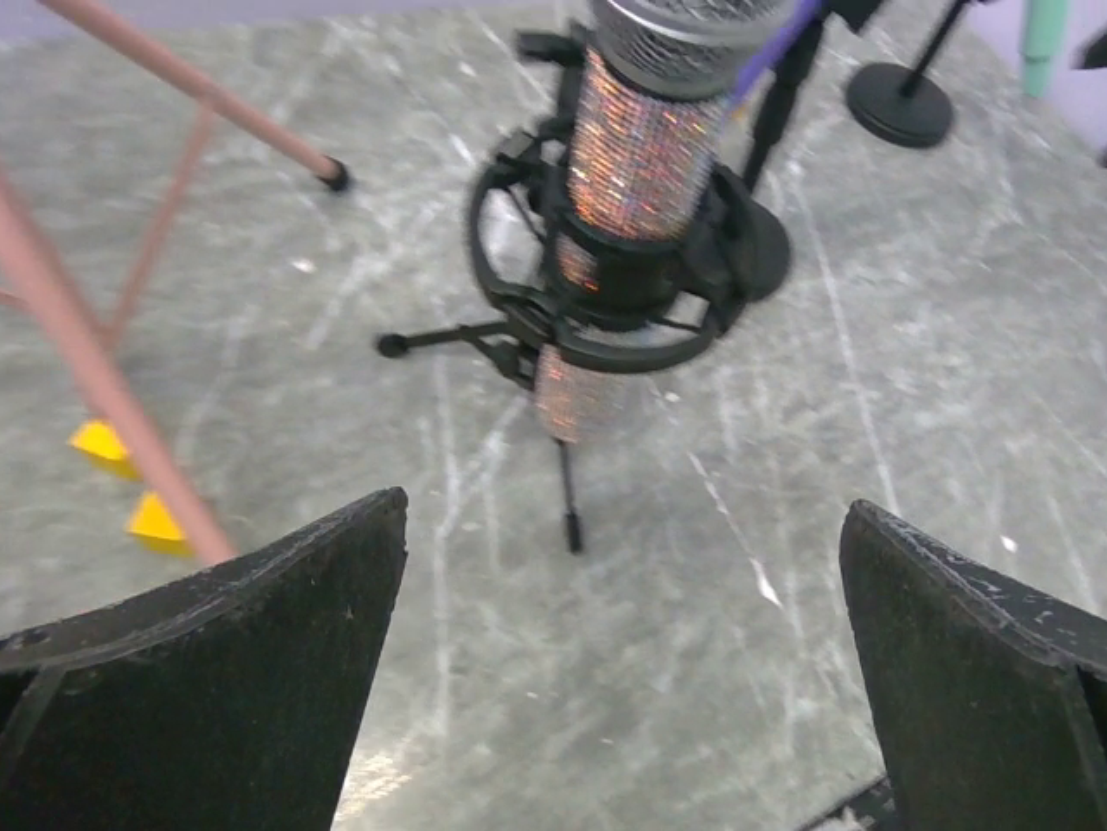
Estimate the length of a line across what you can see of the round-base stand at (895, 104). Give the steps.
Actual span ~ 10.7 cm
Edges: (849, 81), (948, 131)
Apparent span = sqrt((948 - 849)**2 + (131 - 81)**2) = 111 px
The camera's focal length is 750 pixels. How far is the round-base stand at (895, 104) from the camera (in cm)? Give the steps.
Distance = focal length * actual span / apparent span = 750 * 10.7 / 111 = 72.3 cm
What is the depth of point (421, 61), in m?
0.626
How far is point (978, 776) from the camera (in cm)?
8.6
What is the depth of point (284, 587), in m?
0.100
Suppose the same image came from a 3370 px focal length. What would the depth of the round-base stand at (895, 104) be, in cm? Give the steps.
Distance = focal length * actual span / apparent span = 3370 * 10.7 / 111 = 324.9 cm
